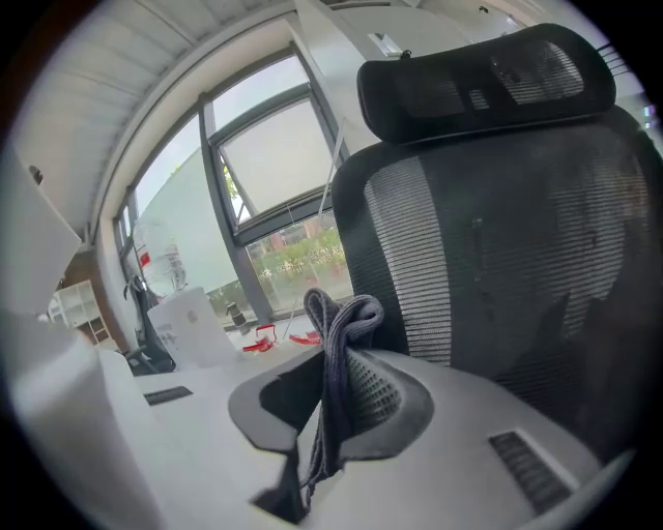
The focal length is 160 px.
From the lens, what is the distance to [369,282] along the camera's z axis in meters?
0.175

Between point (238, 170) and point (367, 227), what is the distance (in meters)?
1.357

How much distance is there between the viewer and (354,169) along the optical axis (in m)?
0.206

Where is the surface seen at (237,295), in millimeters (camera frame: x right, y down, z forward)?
(-842, 248, 1229)

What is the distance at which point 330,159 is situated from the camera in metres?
0.988

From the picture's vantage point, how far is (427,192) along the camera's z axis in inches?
5.82

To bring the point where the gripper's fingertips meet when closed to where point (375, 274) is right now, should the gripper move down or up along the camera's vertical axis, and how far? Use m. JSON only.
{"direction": "up", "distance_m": 0.044}

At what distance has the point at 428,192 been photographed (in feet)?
0.483

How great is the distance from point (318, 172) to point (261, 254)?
728mm

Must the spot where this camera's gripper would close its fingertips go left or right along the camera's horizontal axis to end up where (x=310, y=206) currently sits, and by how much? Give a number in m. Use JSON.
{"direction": "left", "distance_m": 0.148}

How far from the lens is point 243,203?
1.100 m

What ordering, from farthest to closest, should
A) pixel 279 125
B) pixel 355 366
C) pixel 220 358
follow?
pixel 279 125 > pixel 220 358 > pixel 355 366

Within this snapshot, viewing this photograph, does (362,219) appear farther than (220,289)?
No

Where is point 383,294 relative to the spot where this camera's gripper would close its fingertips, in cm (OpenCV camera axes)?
(5.9, -2.3, 5.8)

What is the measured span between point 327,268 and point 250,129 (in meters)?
1.259

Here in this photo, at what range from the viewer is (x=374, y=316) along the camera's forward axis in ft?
0.332

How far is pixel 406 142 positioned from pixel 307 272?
3.478 ft

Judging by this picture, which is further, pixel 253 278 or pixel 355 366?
pixel 253 278

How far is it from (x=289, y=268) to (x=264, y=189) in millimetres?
633

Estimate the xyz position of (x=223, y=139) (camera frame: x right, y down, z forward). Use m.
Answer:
(-0.872, -0.998, 0.871)

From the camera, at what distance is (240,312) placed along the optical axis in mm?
1138

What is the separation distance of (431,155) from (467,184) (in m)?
0.053

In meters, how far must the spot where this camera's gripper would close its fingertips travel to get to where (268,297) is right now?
1.252

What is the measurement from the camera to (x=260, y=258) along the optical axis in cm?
112.6

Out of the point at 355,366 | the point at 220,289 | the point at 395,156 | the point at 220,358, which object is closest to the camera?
the point at 355,366

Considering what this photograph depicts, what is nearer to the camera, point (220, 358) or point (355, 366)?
point (355, 366)

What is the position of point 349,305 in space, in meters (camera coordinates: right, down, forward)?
(0.010, 0.027, 0.106)
